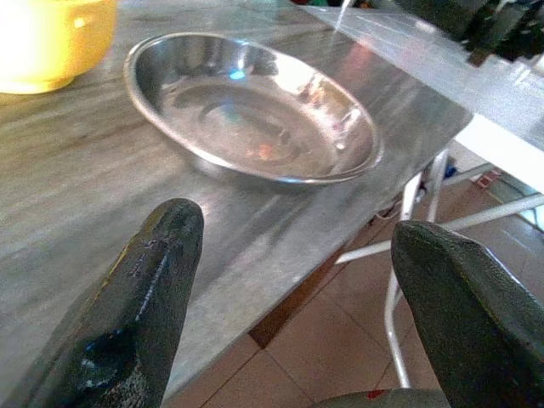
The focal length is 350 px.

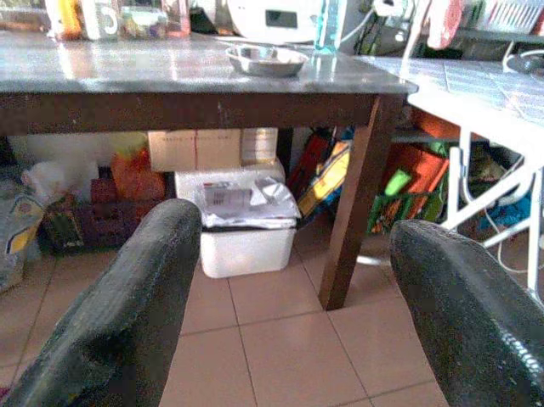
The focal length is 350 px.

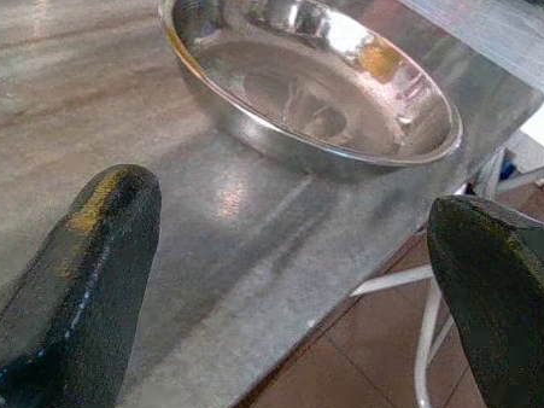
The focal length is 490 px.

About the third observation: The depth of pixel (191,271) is 157 millimeters.
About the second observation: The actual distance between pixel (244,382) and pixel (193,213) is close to 922 millimeters.
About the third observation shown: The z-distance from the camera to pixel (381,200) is 224 millimeters.
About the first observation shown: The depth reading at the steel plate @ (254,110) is 241 millimeters.
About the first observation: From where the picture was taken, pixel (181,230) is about 82 millimeters away.
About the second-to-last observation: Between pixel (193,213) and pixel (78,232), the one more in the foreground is pixel (193,213).
